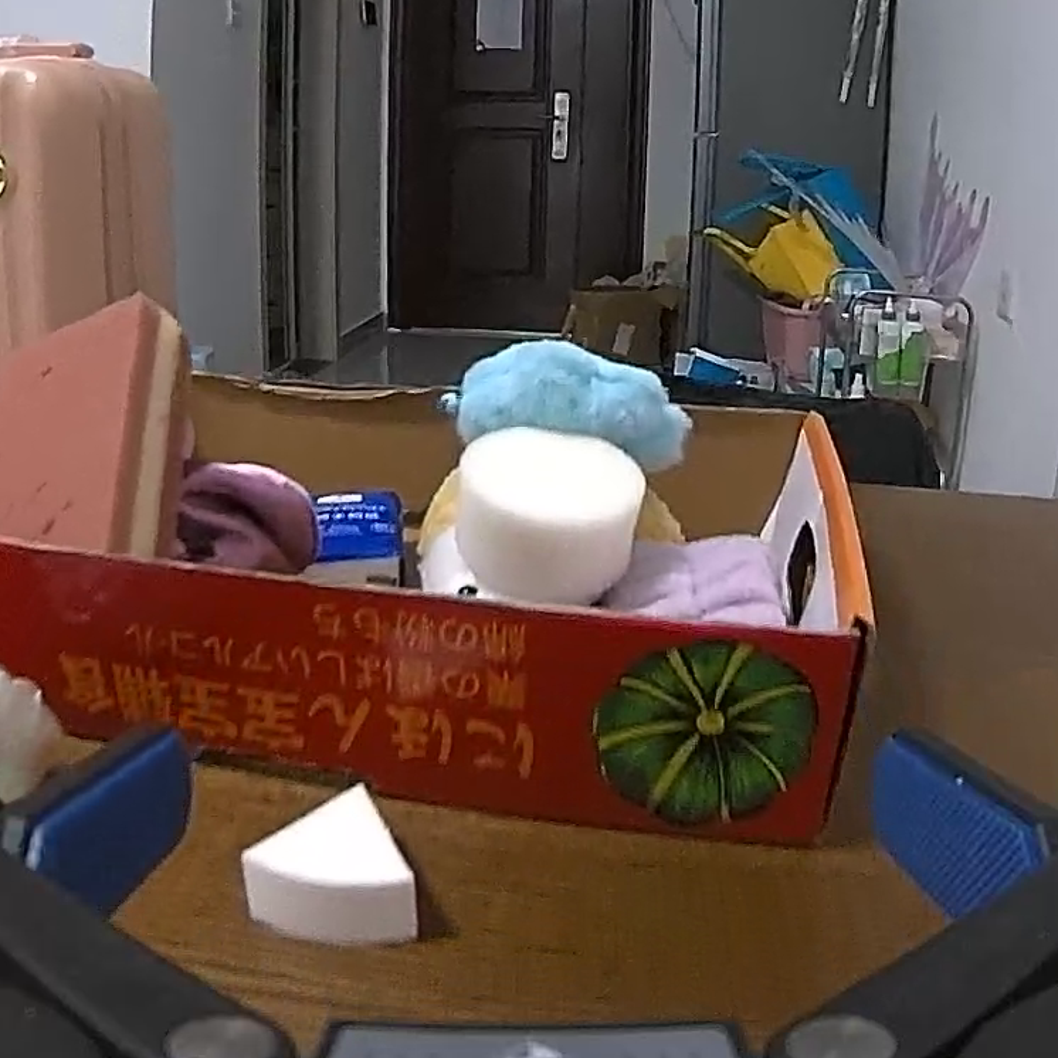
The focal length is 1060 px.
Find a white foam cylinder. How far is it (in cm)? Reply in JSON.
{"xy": [549, 514], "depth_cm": 32.6}
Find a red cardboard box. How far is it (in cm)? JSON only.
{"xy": [393, 670], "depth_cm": 28.4}
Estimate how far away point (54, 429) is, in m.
0.33
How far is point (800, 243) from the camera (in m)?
2.56
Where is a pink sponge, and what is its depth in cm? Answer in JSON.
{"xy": [81, 443], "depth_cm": 31.8}
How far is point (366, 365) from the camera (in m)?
4.18
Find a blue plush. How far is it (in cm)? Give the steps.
Position in the image: (570, 386)
Opposite edges: (460, 384), (689, 420)
Size in the image = sqrt((689 - 460)^2 + (420 - 384)^2) = 232 px
Actual size ≈ 8.5 cm
Depth = focal length * actual size / size in the image = 1060 * 8.5 / 232 = 38.8 cm
